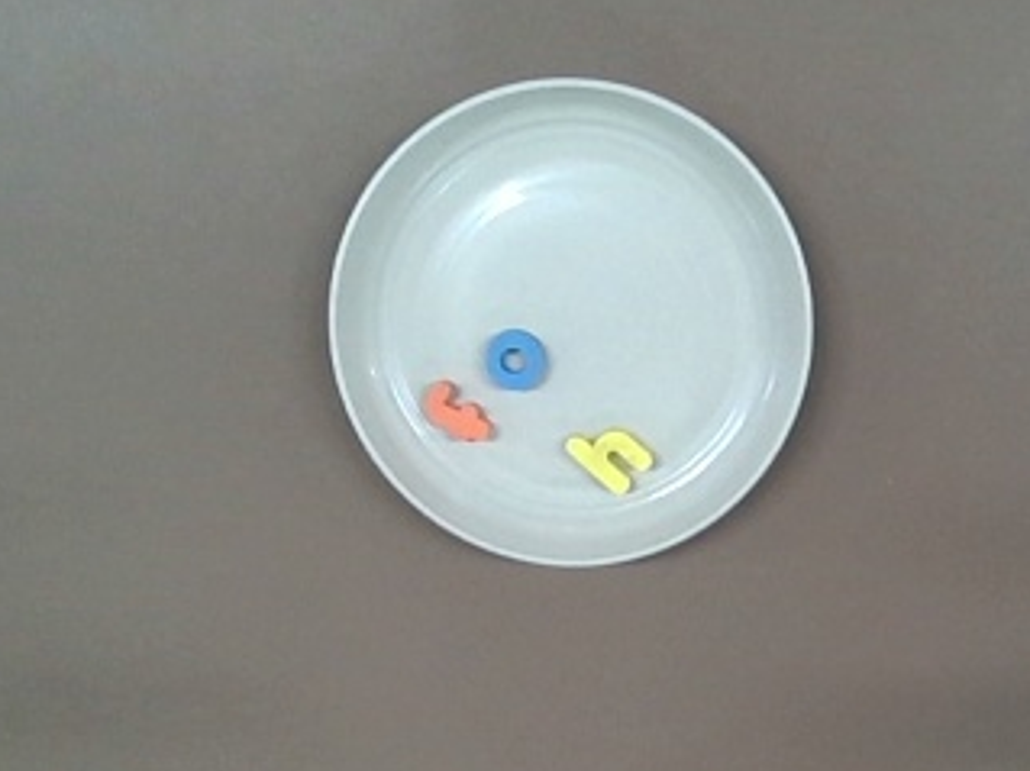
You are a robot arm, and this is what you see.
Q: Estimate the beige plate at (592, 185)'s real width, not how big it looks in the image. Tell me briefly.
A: Looks like 7.8 inches.
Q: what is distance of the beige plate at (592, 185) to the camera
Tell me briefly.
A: Roughly 20.2 inches from the viewpoint.
